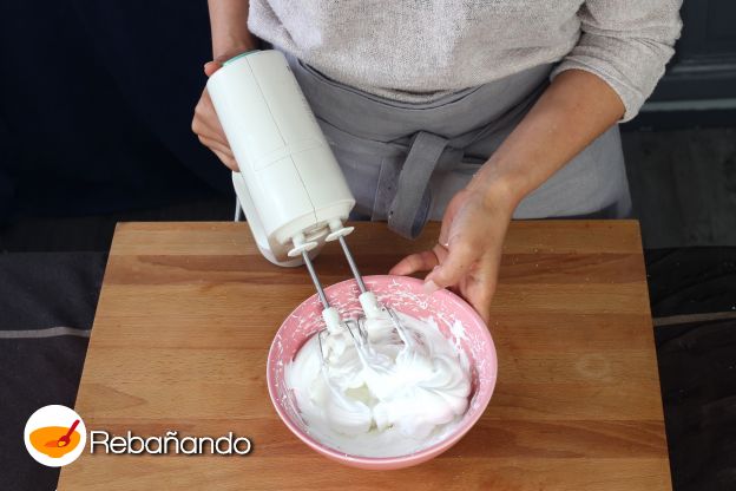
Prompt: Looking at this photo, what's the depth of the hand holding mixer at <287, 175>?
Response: 1.09m

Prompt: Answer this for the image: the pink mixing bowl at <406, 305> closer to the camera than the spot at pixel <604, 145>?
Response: Yes

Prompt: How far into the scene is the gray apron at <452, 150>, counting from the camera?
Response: 1.33m

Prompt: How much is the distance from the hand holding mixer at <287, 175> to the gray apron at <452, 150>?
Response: 0.30m

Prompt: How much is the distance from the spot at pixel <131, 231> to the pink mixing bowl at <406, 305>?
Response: 0.31m

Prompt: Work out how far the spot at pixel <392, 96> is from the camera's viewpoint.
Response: 1.26m

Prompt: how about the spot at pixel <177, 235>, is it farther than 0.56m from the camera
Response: Yes

